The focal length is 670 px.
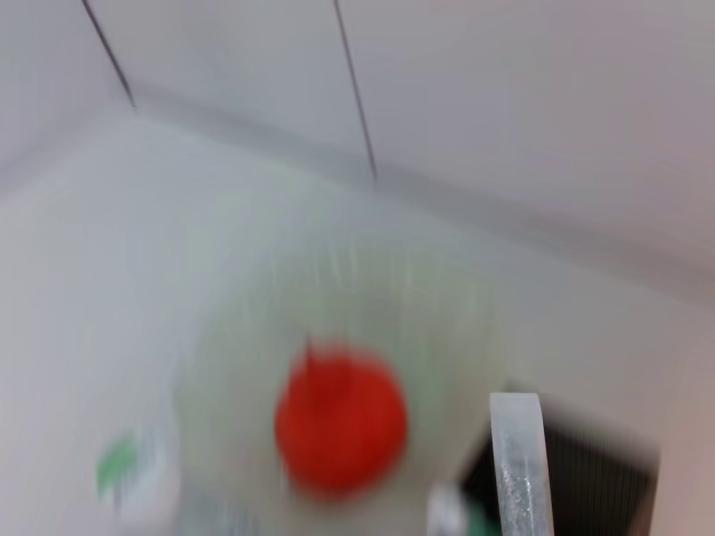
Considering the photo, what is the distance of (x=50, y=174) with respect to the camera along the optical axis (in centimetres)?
79.1

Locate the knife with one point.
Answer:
(520, 462)

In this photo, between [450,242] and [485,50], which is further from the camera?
[450,242]

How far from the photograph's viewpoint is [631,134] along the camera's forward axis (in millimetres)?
441

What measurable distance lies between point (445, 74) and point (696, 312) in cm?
24.6

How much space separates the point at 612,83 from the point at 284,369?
0.971 feet

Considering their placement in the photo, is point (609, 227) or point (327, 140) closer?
point (609, 227)

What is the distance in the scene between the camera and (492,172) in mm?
543

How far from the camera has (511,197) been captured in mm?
548

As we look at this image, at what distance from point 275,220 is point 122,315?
0.16m

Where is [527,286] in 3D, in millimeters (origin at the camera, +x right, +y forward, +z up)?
(125, 519, -13)

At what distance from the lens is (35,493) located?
482 mm

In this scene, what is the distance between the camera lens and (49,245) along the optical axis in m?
0.69

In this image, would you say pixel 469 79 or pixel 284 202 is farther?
pixel 284 202

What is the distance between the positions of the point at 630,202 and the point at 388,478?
0.831 feet

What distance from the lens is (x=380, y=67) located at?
1.784 feet

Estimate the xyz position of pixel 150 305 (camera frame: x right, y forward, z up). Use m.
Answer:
(-0.188, 0.596, -0.031)

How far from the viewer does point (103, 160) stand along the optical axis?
788mm
